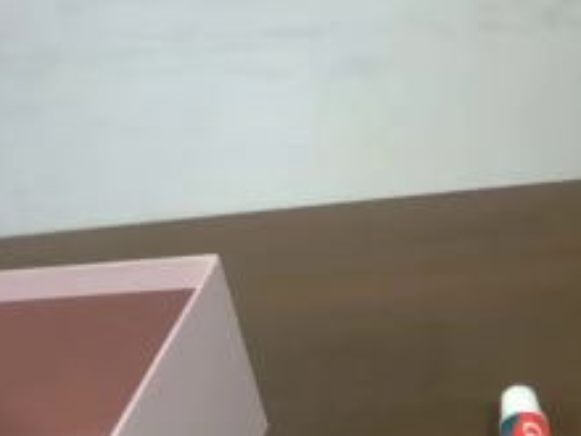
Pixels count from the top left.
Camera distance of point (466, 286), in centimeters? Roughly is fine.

49 centimeters

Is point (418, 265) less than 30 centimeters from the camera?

no

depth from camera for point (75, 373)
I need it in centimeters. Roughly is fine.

42 centimeters

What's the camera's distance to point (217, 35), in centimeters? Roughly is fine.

61 centimeters

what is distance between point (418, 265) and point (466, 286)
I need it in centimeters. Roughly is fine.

4 centimeters

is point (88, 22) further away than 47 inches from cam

no

